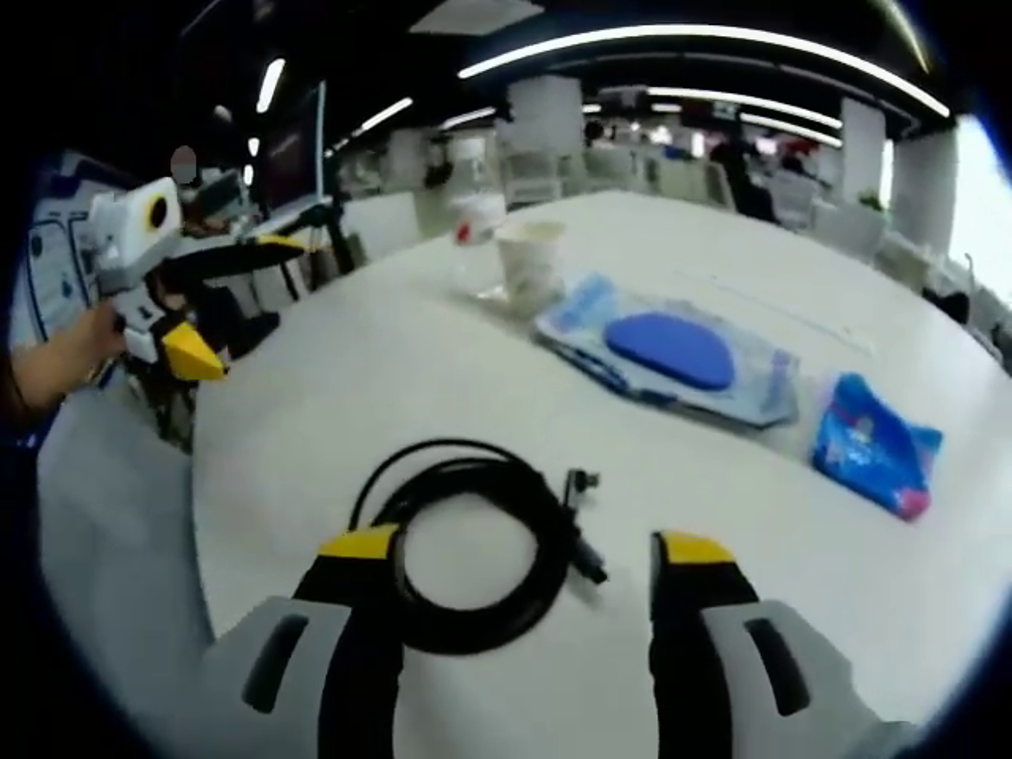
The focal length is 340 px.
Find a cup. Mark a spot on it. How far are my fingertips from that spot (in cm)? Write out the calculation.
Where the fingertips would meet: at (548, 522), depth ≈ 12.8 cm
Cup: at (528, 244), depth ≈ 26.1 cm
Forward = object depth - fingertip depth = 26.1 - 12.8 = 13.3 cm
Right of the fingertips ≈ -0.5 cm
Down from the fingertips ≈ -17.2 cm
Distance = sqrt(forward^2 + right^2 + down^2) = sqrt(13.3^2 + (-0.5)^2 + (-17.2)^2) = 21.7 cm
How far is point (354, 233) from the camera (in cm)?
163.1
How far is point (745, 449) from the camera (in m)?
0.173
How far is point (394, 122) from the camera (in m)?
3.893
